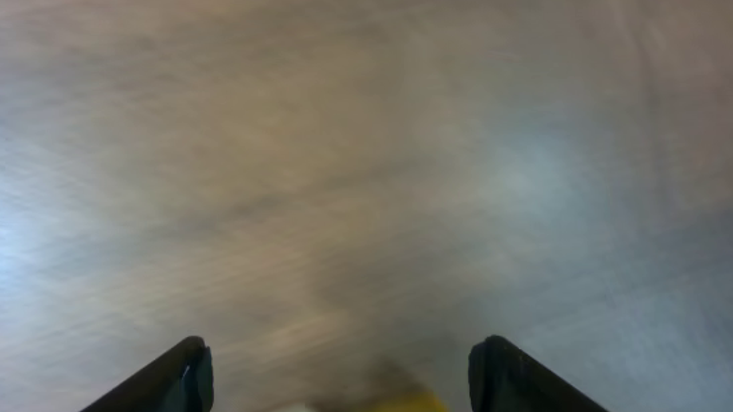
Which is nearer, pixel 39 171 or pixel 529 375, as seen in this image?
pixel 529 375

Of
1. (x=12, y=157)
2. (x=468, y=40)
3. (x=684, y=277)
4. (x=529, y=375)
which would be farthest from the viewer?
(x=684, y=277)

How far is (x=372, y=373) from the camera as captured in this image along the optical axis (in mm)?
159

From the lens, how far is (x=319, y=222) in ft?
0.50

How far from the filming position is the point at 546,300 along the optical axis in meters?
0.17

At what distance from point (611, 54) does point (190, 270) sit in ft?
0.58

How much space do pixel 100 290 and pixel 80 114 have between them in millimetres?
57

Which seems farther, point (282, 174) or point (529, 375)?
point (282, 174)

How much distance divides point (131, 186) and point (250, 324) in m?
0.06

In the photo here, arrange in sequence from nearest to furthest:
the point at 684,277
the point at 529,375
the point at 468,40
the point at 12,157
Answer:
the point at 529,375 → the point at 12,157 → the point at 468,40 → the point at 684,277

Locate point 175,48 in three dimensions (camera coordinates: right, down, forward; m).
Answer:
(-0.062, -0.051, 0.139)

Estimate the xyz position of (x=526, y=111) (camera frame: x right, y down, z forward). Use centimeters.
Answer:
(6.0, -3.5, 16.5)

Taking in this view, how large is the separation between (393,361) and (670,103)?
0.15 metres

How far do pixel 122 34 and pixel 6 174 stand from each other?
0.188ft

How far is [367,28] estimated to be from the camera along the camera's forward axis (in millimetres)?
151

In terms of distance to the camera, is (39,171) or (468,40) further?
(468,40)

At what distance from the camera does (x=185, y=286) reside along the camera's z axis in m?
0.14

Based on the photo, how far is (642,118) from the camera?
17.6 cm

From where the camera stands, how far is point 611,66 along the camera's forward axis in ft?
0.56

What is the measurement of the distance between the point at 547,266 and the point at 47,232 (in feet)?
0.58

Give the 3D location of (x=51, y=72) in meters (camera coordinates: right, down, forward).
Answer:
(-0.099, -0.042, 0.132)

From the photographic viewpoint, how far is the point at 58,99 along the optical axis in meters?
0.13

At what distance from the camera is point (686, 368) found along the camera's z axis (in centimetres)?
18.8
